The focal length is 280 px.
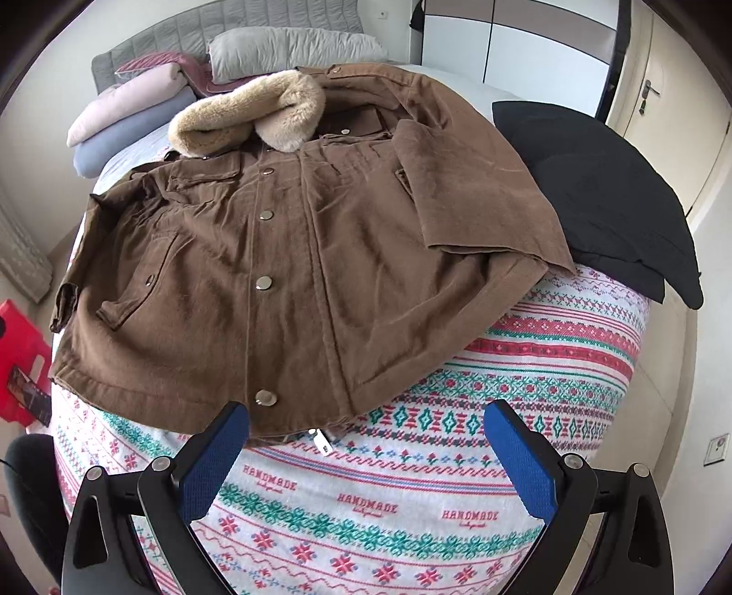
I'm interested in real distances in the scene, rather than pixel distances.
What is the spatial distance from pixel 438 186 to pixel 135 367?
1.076 feet

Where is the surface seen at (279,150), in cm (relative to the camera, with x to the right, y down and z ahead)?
(-14.5, -25.0, 41.5)

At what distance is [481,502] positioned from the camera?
5.73 inches

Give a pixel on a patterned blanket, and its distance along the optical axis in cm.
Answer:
[413,504], 15.1 cm

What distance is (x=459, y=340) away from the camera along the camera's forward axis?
0.193m

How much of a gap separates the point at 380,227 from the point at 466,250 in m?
0.099

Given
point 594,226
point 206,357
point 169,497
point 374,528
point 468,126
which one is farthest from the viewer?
point 468,126

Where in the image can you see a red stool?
(18, 353)

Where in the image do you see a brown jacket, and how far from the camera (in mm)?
[293,275], 257 mm

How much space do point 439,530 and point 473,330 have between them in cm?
14.6

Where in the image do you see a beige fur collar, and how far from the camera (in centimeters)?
(247, 119), 35.7 centimeters

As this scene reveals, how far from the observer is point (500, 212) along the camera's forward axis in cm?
24.5

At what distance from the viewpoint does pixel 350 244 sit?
0.274m

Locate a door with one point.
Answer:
(665, 91)

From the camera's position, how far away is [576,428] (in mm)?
171

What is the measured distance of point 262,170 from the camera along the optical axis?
374 mm

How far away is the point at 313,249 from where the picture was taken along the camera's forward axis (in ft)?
0.903

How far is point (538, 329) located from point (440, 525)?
19.2 centimetres

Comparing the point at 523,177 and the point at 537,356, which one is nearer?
the point at 537,356

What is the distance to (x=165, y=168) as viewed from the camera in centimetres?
37.1

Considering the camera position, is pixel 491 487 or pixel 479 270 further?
pixel 479 270

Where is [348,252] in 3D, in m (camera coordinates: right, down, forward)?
(-0.017, -0.043, 0.267)

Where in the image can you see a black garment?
[610, 201]
